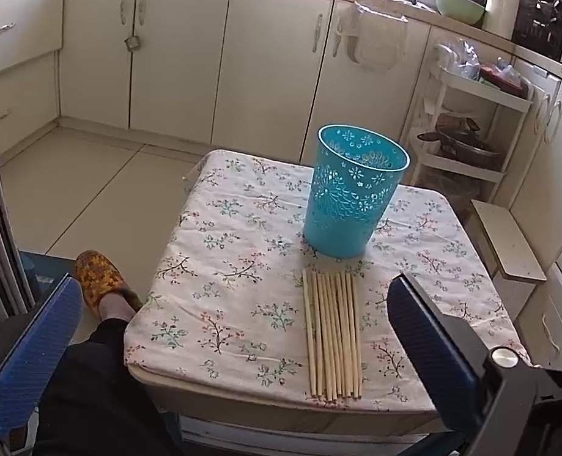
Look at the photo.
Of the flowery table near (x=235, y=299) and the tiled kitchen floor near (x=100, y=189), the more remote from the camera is the tiled kitchen floor.
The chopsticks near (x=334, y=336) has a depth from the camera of 422 mm.
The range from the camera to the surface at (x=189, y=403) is 360 mm.
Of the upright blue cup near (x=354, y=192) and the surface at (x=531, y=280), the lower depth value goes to the upright blue cup near (x=354, y=192).
